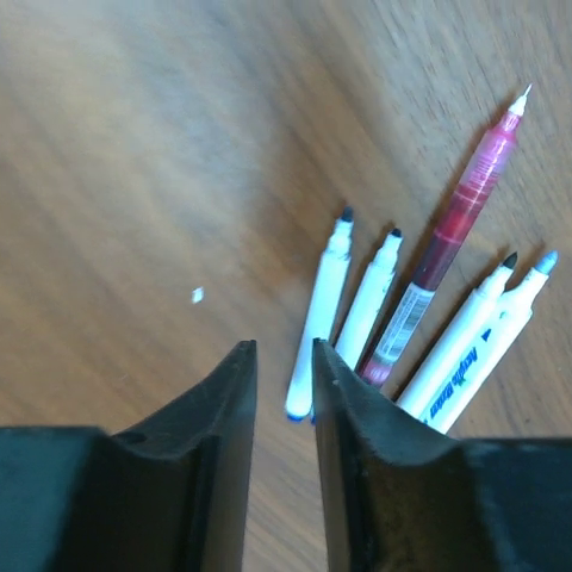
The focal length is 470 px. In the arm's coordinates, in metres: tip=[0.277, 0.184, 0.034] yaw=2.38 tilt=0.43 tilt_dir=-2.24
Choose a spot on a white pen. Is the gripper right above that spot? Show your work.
White pen: pixel (323, 304)
Spot straight below the gripper: (285, 314)
Error right in the image ≈ 0.013 m
Error up in the image ≈ 0.008 m
Image right, in the arm's axes = (cos(yaw), sin(yaw)) = (cos(2.38), sin(2.38)) = (-0.724, 0.690)
Image up, in the arm's axes = (-sin(yaw), cos(yaw)) = (-0.690, -0.724)
Move = error right × image right + error up × image up = 0.013 × (-0.724, 0.690) + 0.008 × (-0.690, -0.724) = (-0.015, 0.003) m
Goal = tip + move = (0.277, 0.184) + (-0.015, 0.003) = (0.262, 0.187) m
Distance to move = √((-0.015)² + 0.003²) = 0.015 m
Lined up (within 0.02 m)? 0.015 < 0.02, so yes
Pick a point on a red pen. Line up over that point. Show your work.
Red pen: pixel (458, 227)
Spot straight below the gripper: (285, 314)
Error right in the image ≈ 0.053 m
Error up in the image ≈ 0.037 m
Image right, in the arm's axes = (cos(yaw), sin(yaw)) = (cos(2.38), sin(2.38)) = (-0.724, 0.690)
Image up, in the arm's axes = (-sin(yaw), cos(yaw)) = (-0.690, -0.724)
Move = error right × image right + error up × image up = 0.053 × (-0.724, 0.690) + 0.037 × (-0.690, -0.724) = (-0.064, 0.010) m
Goal = tip + move = (0.277, 0.184) + (-0.064, 0.010) = (0.213, 0.194) m
Distance to move = √((-0.064)² + 0.010²) = 0.065 m
Already lined up (within 0.02 m)? 0.065 ≥ 0.02, so no
